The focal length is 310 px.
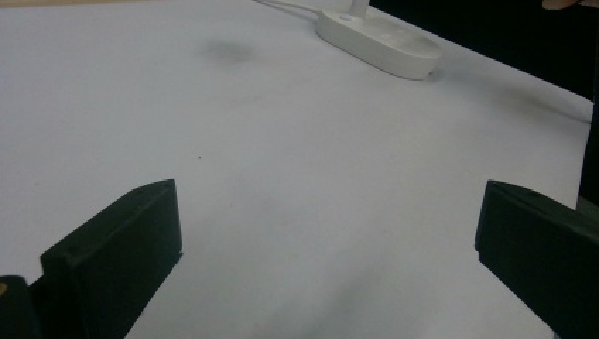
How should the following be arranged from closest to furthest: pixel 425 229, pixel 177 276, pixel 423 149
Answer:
pixel 177 276 < pixel 425 229 < pixel 423 149

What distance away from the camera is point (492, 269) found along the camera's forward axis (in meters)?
0.083

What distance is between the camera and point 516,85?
0.436m

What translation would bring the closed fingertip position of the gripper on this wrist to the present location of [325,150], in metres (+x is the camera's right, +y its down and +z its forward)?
(0.011, -0.023, 0.127)

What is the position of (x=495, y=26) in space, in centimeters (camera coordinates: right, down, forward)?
(34.3, -25.2, 53.4)

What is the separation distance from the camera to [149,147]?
20.5 cm

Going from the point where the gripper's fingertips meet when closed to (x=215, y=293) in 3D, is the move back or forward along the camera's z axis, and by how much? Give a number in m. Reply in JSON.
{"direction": "forward", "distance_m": 0.032}

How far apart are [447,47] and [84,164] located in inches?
20.68

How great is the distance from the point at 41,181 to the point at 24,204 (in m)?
0.016

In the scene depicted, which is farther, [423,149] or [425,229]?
[423,149]

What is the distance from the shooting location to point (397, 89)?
0.346 meters

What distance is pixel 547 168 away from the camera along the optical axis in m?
0.289

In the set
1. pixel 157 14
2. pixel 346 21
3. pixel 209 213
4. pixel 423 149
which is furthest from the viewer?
pixel 346 21

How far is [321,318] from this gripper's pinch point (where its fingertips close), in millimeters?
72

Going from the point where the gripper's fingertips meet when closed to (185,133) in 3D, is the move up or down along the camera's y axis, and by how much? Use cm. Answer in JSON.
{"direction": "up", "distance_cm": 3.4}

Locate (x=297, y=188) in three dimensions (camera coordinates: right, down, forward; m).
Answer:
(-0.002, 0.013, 0.205)

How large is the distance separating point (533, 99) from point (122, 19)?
1.703ft

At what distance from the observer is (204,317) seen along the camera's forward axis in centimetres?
13.7

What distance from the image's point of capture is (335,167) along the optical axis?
0.752 ft

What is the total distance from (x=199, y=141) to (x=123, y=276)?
164 millimetres

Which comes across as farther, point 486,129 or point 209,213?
point 486,129

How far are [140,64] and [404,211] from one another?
259mm

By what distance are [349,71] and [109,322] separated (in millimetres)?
342

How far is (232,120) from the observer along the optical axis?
0.802 feet

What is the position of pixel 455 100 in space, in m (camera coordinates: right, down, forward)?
(0.182, -0.080, 0.356)

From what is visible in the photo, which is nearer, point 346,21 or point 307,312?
point 307,312

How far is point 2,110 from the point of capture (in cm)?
20.3
